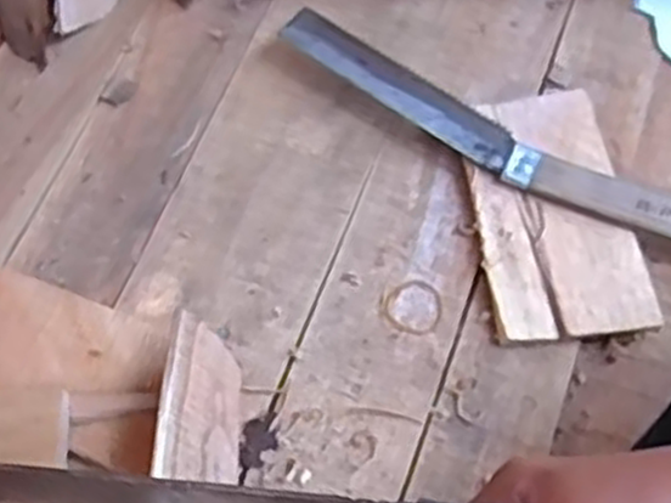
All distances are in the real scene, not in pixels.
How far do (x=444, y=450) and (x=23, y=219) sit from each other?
0.33m

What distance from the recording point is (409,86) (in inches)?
26.30

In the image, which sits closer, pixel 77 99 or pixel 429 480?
pixel 429 480

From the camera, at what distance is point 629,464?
0.39 meters

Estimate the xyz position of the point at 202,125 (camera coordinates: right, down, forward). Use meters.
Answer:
(-0.098, -0.093, 0.677)

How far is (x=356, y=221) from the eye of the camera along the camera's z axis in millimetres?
644

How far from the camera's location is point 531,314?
23.95 inches

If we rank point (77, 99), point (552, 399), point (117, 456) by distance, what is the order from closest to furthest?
point (117, 456) < point (552, 399) < point (77, 99)

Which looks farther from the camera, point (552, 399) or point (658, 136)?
point (658, 136)

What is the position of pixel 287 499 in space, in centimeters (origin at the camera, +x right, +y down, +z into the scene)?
(-2.2, 11.3, 41.6)

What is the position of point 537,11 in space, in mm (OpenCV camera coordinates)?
(149, -180, 738)

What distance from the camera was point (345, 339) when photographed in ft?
1.98

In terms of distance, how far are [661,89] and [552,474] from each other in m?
0.40

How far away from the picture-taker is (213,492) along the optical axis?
0.42 meters

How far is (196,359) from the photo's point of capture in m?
0.52

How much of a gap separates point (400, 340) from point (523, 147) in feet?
0.52

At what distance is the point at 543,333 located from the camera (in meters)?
0.60

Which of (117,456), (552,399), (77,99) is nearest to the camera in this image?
(117,456)

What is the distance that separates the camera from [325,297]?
617mm

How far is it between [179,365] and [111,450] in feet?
0.26

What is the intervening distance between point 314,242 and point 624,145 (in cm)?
22.9

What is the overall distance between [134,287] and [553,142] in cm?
30.4
